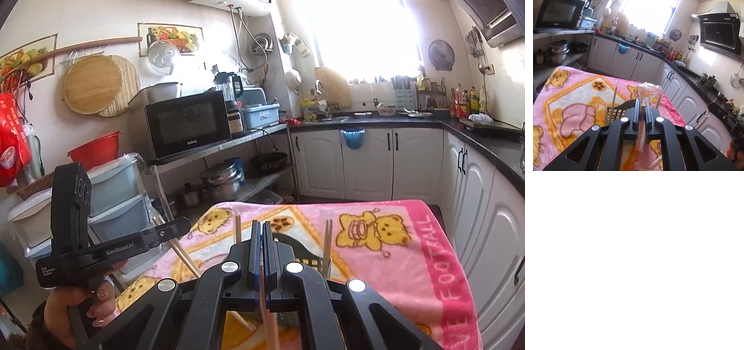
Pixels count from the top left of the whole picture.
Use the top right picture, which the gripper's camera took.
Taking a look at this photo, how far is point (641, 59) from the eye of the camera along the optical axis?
1.506 meters

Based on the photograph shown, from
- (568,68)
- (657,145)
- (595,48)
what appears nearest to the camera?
(657,145)

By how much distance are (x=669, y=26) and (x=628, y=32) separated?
3.072 feet

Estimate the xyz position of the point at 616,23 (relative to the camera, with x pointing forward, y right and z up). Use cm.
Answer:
(134.5, -39.4, 109.6)

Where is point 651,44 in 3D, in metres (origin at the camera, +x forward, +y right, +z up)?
(1.869, 0.289, 0.899)

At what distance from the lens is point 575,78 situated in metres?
0.448

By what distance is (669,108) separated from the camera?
573 millimetres

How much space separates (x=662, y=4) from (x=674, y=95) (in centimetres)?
209.6

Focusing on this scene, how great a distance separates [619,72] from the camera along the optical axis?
1607 mm

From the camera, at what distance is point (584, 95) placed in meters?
0.384

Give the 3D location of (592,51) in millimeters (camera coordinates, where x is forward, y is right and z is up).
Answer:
(1360, -774, 566)

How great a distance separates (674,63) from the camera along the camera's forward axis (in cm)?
132.5

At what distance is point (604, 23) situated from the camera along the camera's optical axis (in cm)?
152.0

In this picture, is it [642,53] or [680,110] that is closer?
[680,110]

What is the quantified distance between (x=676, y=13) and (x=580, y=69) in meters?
2.281

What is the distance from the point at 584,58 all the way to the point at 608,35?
58.0 cm

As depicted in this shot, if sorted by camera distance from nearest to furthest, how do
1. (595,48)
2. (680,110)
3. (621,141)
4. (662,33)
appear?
(621,141) < (680,110) < (595,48) < (662,33)

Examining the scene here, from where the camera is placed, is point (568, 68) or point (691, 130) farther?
point (568, 68)

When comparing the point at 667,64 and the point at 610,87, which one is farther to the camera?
the point at 667,64

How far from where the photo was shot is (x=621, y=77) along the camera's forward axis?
1.664 meters

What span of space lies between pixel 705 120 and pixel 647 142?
0.833 feet

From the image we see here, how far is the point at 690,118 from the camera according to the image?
0.693 meters

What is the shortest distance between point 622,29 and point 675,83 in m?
1.516
